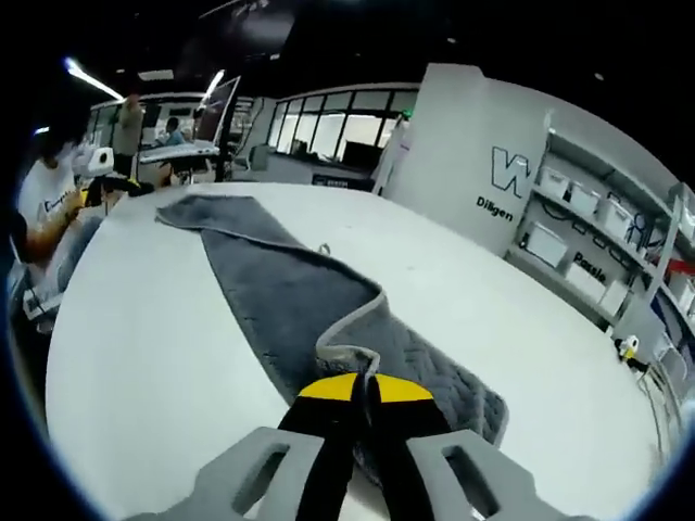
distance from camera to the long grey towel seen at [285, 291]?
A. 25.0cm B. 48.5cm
A.
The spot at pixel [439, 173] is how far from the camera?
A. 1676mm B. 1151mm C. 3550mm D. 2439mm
D.
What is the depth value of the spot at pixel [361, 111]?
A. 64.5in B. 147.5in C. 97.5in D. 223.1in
B.
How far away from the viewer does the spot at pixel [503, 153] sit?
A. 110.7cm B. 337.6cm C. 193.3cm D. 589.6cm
C.
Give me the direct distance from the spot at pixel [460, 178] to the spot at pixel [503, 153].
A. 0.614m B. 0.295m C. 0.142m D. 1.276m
A.
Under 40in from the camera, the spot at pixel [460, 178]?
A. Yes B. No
B.
